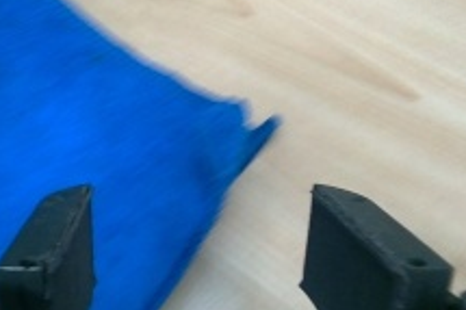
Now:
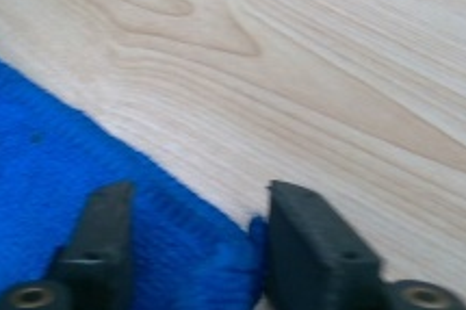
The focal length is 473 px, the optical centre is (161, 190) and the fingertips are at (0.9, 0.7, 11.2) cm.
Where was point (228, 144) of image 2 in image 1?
[232, 68]
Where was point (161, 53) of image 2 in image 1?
[182, 11]
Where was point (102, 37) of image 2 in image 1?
[140, 0]
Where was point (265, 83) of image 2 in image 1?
[257, 32]
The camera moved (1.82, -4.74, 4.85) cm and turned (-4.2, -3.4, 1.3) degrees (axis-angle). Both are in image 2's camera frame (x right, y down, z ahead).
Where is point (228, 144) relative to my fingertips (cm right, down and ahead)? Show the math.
Match in image 1: (232, 68)
Lens distortion: small
With the camera's turn undone = (232, 68) rotated by (4.2, 3.4, -1.3) degrees = (260, 27)
Disparity in y = 27 − 144 = -117 px
Pixels from centre = 27 − 190 = -163 px
Depth = (focal length × move down − pixels from centre × move ahead) / disparity = (473 × (-4.74) − (-163) × 4.85) / (-117) = (-2242.02 − (-790.55)) / (-117) = -1451.47 / (-117) = 12.4 cm
Right of the camera = (x − centre x) × depth / focal length = (228 − 161) × 12.4 / 473 = 1.8 cm
Down from the camera = (y − centre y) × depth / focal length = (144 − 190) × 12.4 / 473 = -1.2 cm
From the fingertips = (right, down, depth) − fingertips = (1.8, -1.2, 12.4) − (0.9, 0.7, 11.2) = (0.9, -1.9, 1.2) cm
Would closing now pinch that exact spot? no
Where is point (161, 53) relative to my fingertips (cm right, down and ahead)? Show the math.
Match in image 1: (182, 11)
Lens distortion: small
With the camera's turn undone = (182, 11) rotated by (4.2, 3.4, -1.3) degrees = (207, -31)
Disparity in y = -31 − 53 = -84 px
Pixels from centre = -31 − 190 = -221 px
Depth = (focal length × move down − pixels from centre × move ahead) / disparity = (473 × (-4.74) − (-221) × 4.85) / (-84) = (-2242.02 − (-1071.85)) / (-84) = -1170.17 / (-84) = 13.9 cm
Right of the camera = (x − centre x) × depth / focal length = (161 − 161) × 13.9 / 473 = 0.0 cm
Down from the camera = (y − centre y) × depth / focal length = (53 − 190) × 13.9 / 473 = -4.0 cm
From the fingertips = (right, down, depth) − fingertips = (0.0, -4.0, 13.9) − (0.9, 0.7, 11.2) = (-0.9, -4.7, 2.7) cm
Would closing now pinch that exact spot? no
